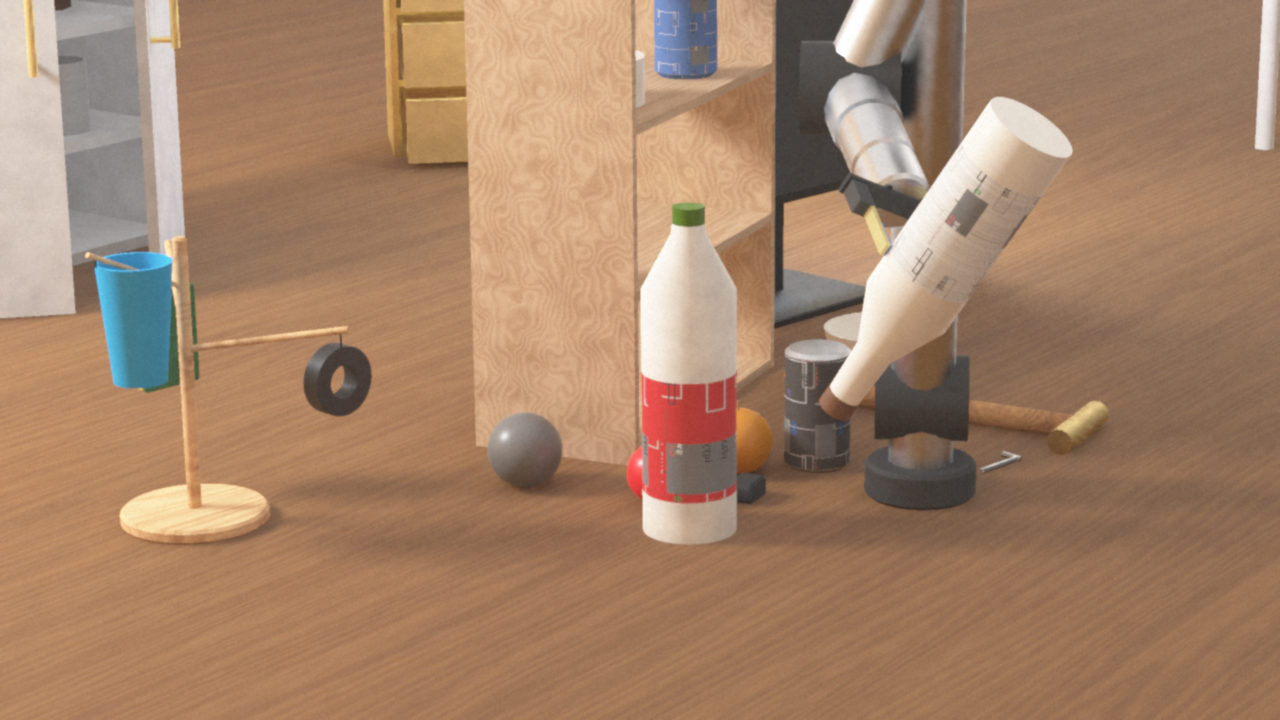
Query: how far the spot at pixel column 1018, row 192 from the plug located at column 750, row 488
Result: About 0.59 metres, straight-line.
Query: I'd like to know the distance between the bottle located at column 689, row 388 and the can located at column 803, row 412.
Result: Approximately 0.25 metres.
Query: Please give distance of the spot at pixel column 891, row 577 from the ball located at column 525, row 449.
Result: Looks like 0.41 metres.
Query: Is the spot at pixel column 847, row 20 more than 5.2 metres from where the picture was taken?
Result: nope
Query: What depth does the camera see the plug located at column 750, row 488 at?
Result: That's 2.66 metres.
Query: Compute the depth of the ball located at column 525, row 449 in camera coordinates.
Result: Its depth is about 2.68 metres.
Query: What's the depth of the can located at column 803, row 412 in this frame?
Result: Its depth is about 2.73 metres.
